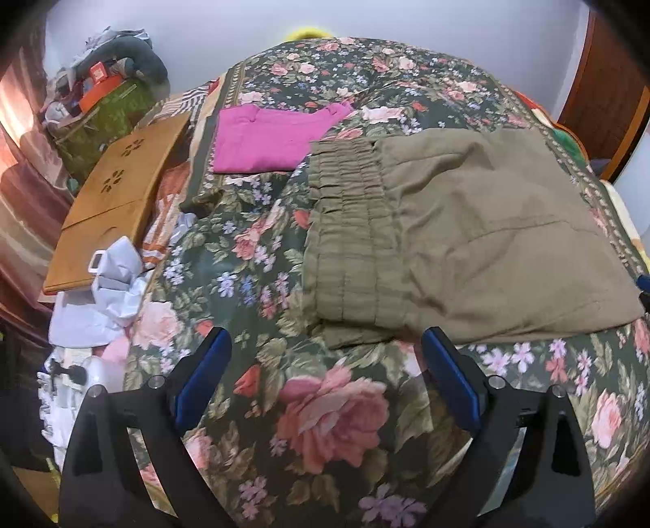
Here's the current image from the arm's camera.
3D dist the surface at <473, 115> to the surface at <382, 164>:
37 centimetres
the floral bedspread seen at <325, 414> observed depth:
10 centimetres
